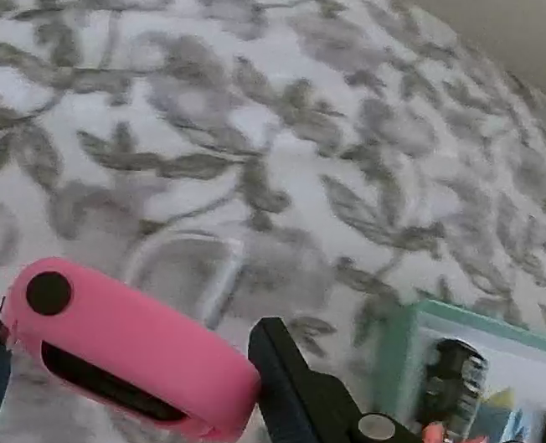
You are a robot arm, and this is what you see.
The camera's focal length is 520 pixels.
distance camera to the spot at (172, 376): 88 mm.
the spot at (487, 347) depth estimate: 314 mm.
deeper of the spot at (377, 99) and the spot at (452, 36): The spot at (452, 36).
measured depth of the spot at (394, 302): 295 mm.
the spot at (172, 172) observed depth: 262 mm.
point-to-point distance the spot at (394, 302)–the spot at (452, 36): 281 mm.
